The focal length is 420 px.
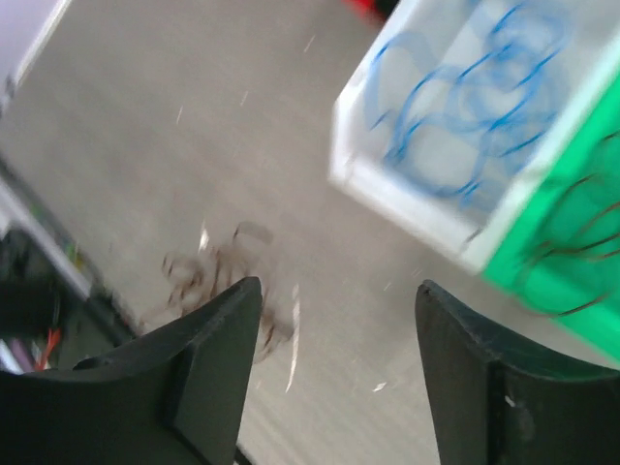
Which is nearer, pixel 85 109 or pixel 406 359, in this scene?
pixel 406 359

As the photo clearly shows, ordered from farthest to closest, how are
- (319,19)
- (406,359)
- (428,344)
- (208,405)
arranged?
1. (319,19)
2. (406,359)
3. (428,344)
4. (208,405)

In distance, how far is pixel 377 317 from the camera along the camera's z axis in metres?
0.298

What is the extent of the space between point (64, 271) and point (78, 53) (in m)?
0.229

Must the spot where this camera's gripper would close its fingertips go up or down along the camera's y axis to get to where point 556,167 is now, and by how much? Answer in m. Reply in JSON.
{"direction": "up", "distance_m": 0.051}

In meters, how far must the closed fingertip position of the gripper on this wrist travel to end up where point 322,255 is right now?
0.172

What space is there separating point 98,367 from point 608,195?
0.283 meters

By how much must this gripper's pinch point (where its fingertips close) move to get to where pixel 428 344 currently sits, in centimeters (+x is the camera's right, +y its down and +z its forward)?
(2.6, 1.3, -2.7)

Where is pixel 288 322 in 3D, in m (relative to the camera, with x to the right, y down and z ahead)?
(-0.016, 0.069, 0.326)

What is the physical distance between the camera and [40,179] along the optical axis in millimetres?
463

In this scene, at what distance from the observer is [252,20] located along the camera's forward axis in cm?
37.3

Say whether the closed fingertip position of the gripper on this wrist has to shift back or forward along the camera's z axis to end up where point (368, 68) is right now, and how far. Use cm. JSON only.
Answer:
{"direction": "forward", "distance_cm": 8.9}

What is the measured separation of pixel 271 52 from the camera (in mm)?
361

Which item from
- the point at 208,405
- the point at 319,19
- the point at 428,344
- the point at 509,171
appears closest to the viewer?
the point at 208,405

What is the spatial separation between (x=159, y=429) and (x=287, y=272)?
262 millimetres

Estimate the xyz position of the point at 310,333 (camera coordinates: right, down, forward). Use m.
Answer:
(0.001, 0.077, 0.318)

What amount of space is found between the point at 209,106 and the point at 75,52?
0.195 m

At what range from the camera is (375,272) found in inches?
11.89

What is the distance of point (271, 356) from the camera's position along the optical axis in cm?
32.9

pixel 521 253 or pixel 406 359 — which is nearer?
pixel 521 253

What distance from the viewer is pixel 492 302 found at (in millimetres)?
267

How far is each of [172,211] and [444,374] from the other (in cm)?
32.7

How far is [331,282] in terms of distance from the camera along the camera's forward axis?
315mm

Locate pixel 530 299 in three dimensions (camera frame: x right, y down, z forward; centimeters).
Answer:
(12.3, 3.8, 22.4)

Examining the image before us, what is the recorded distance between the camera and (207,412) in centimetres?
9.3

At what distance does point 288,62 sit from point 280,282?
0.182 meters
